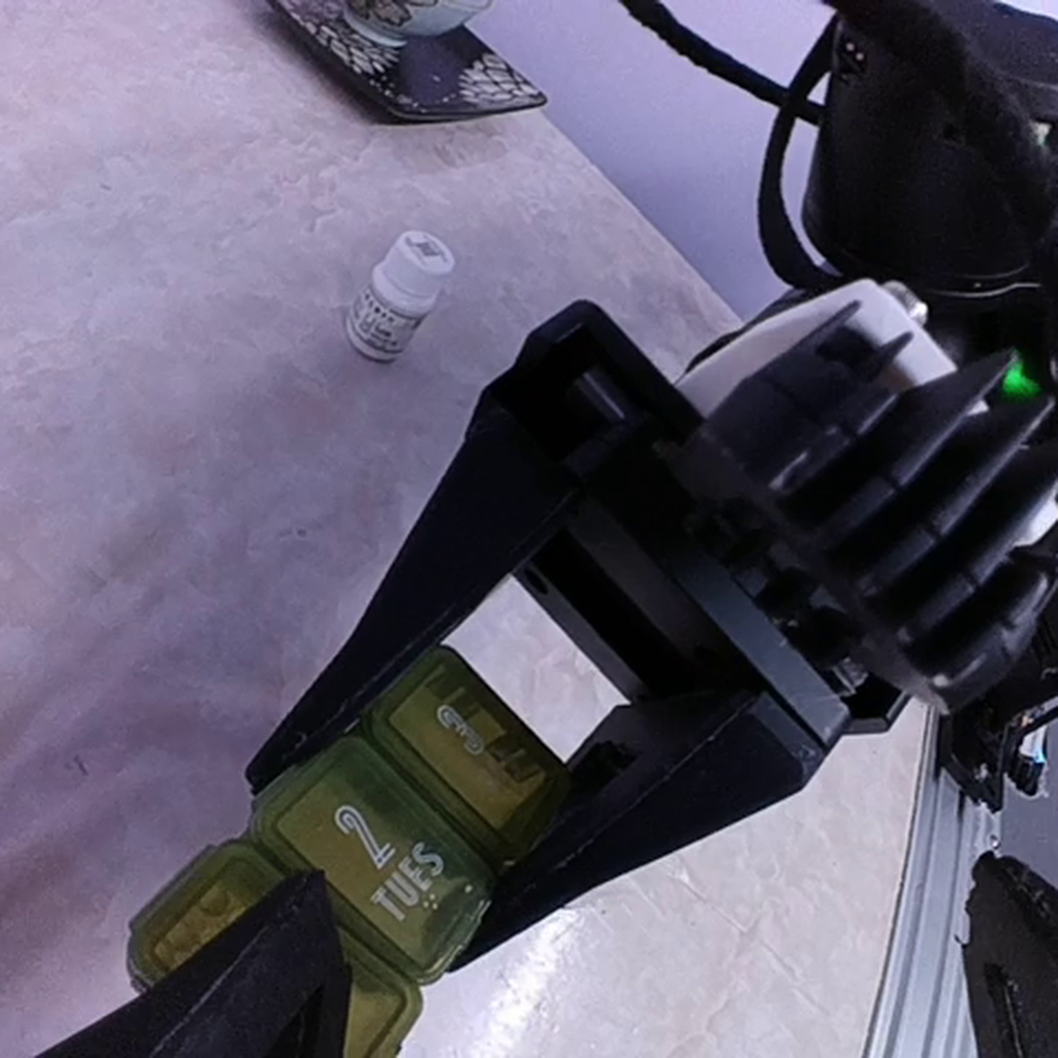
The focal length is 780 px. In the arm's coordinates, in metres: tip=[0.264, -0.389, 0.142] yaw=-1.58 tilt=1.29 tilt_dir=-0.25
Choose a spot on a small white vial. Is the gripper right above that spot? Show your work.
Small white vial: pixel (400, 298)
Where the gripper would land: (485, 960)
Error right in the image ≈ -0.044 m
Error up in the image ≈ 0.236 m
Image right, in the arm's axes = (cos(yaw), sin(yaw)) = (cos(-1.58), sin(-1.58)) = (-0.009, -1.000)
Image up, in the arm's axes = (-sin(yaw), cos(yaw)) = (1.000, -0.009)
Move = error right × image right + error up × image up = -0.044 × (-0.009, -1.000) + 0.236 × (1.000, -0.009) = (0.236, 0.042) m
Goal = tip + move = (0.264, -0.389) + (0.236, 0.042) = (0.500, -0.347) m
Length of the move = √(0.236² + 0.042²) = 0.240 m
Lined up (within 0.02 m)? 0.240 ≥ 0.02, so no
